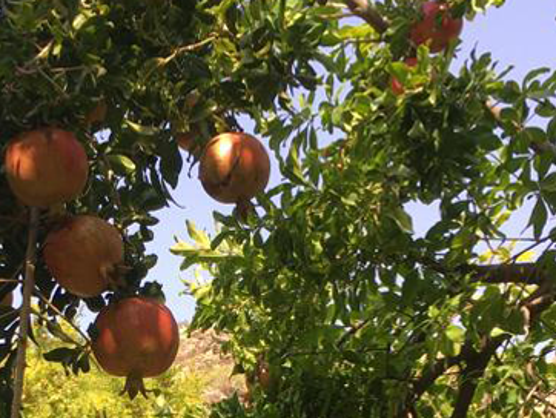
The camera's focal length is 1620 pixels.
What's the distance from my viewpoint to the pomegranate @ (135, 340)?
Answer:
~1.7 metres
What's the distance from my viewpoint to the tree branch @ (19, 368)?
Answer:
~1.5 metres
